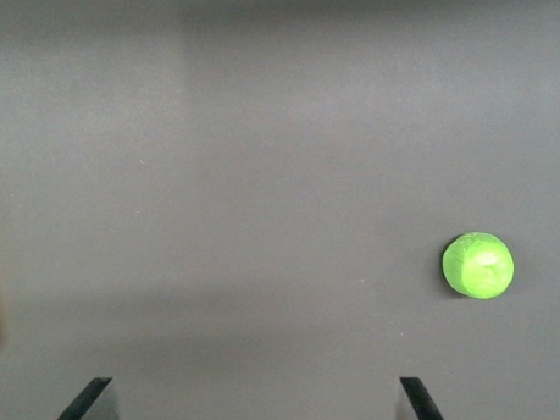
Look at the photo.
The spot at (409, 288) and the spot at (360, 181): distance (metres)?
Approximately 0.148 m.
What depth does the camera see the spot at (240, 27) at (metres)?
0.558 m, roughly.
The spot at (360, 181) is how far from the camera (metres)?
Its depth is about 0.572 m.
